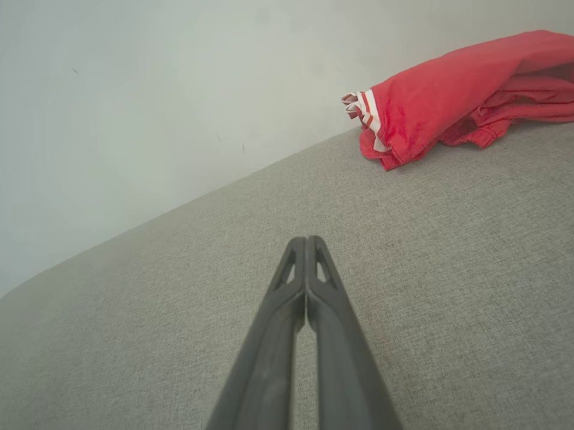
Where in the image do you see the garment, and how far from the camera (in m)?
(490, 89), 0.232 m

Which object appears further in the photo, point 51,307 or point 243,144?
point 243,144

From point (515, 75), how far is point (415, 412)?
27.0 centimetres

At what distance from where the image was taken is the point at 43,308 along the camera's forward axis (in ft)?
1.271

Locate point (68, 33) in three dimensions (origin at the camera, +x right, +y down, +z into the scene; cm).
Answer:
(-36.4, -30.3, 53.1)

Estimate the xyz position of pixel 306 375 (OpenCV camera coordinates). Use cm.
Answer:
(1.1, 9.5, 16.6)

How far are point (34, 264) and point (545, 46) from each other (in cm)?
102.0

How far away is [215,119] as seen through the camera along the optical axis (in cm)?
59.6

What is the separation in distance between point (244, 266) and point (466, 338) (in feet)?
0.603

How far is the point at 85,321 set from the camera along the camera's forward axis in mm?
316

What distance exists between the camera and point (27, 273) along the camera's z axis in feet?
2.521

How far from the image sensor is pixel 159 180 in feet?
2.152

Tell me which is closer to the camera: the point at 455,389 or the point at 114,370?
the point at 455,389

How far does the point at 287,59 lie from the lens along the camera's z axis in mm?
544

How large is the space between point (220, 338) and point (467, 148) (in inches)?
10.59

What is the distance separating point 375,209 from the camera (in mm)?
249

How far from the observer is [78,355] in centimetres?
27.7

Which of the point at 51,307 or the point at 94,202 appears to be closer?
the point at 51,307
